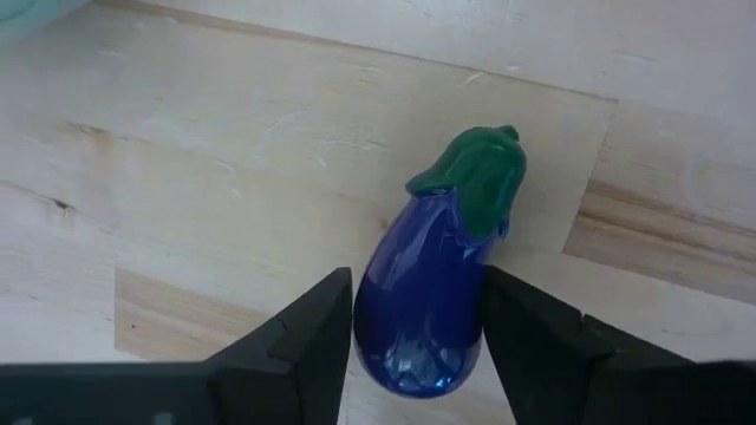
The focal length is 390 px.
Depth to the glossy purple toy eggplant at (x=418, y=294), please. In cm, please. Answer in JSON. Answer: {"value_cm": 8.9}
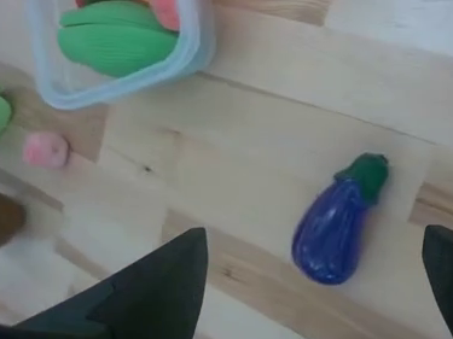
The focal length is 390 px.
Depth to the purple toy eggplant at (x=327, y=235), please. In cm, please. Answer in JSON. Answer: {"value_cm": 20.0}
